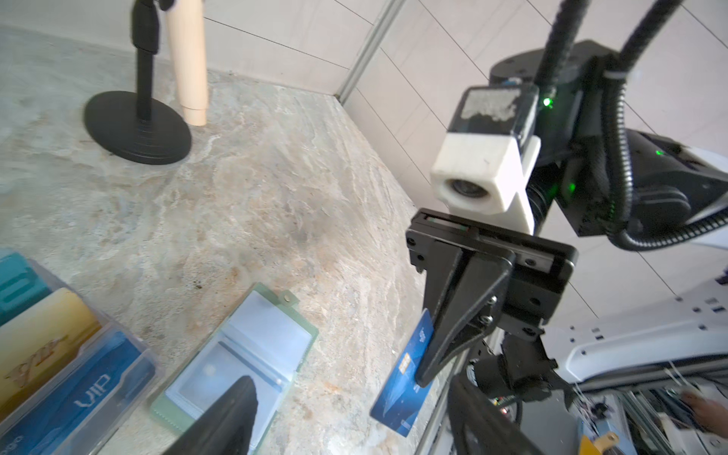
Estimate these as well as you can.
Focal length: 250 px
Check whether the point at (x=613, y=107) lies at a greater depth than the point at (x=58, y=34). Answer yes or no.
No.
Check whether the point at (x=485, y=392) lies at a greater depth than the blue card at (x=406, y=378). Answer yes or no.
Yes.
Check whether the point at (x=198, y=273) lies at a greater depth than the point at (x=470, y=363). Answer yes or no.
No.
Check whether the point at (x=87, y=270) lies at a greater depth than the point at (x=218, y=200). Answer yes or no.
No.
In three-dimensional space, how far apart are the point at (x=58, y=34) and the blue card at (x=406, y=378)?
About 610 mm, straight-line.
I'm wondering how far the point at (x=613, y=107) is from the point at (x=87, y=270).
My estimate is 437 mm.
